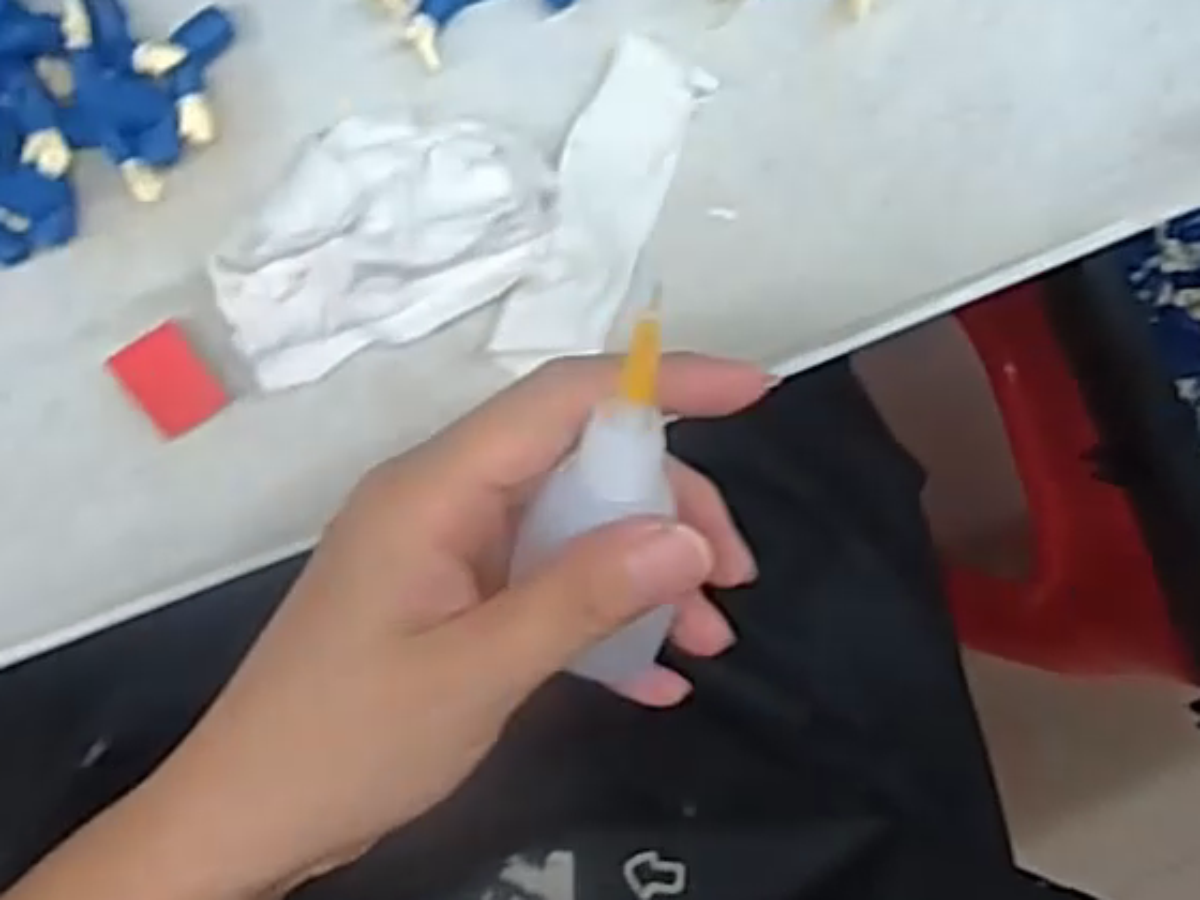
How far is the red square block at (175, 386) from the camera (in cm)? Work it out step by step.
Endpoints: (139, 336), (202, 424)
Actual size ≈ 2.4 cm
Size in pixels = sqrt((202 - 139)^2 + (424 - 336)^2) = 108 px
Focal length ≈ 1270 px
Depth = focal length * actual size / size in pixels = 1270 * 2.4 / 108 = 28.2 cm
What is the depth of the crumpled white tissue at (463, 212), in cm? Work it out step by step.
Endpoints: (210, 281), (685, 137)
Actual size ≈ 10.9 cm
Size in pixels = sqrt((685 - 210)^2 + (281 - 137)^2) = 496 px
Depth = focal length * actual size / size in pixels = 1270 * 10.9 / 496 = 27.9 cm
